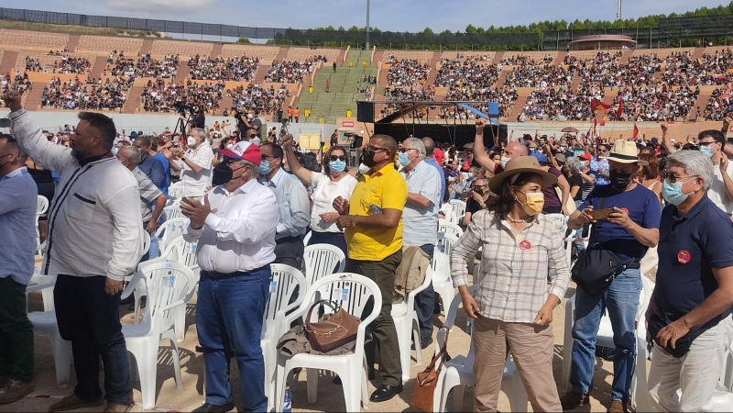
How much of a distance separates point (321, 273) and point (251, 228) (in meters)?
1.90

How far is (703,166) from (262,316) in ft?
8.68

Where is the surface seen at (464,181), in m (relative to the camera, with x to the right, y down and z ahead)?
(1.81, -0.47, 11.22)

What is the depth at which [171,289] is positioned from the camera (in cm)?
473

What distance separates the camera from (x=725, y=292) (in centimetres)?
286

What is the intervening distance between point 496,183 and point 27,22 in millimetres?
65546

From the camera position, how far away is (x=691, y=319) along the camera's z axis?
2.95 meters

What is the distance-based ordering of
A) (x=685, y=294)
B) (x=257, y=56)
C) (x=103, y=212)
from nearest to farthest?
(x=685, y=294)
(x=103, y=212)
(x=257, y=56)

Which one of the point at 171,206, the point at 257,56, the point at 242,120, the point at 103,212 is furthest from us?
the point at 257,56

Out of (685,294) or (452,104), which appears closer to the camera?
(685,294)

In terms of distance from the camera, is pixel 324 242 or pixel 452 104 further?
pixel 452 104

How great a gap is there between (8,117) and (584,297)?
406 centimetres

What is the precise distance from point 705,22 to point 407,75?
28.8 meters

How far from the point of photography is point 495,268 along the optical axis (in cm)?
316

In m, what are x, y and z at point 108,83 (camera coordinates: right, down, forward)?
(-16.31, -7.74, 38.25)

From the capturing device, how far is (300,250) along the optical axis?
5.27m

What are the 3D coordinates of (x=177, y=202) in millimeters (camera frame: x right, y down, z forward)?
(-2612, -57, 8352)

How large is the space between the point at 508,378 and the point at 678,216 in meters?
1.29

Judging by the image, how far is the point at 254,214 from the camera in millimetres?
3570

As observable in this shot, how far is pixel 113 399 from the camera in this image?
3926mm

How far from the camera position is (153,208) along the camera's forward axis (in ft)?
20.4

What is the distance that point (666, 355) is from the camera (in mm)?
3164

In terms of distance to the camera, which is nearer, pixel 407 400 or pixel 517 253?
pixel 517 253
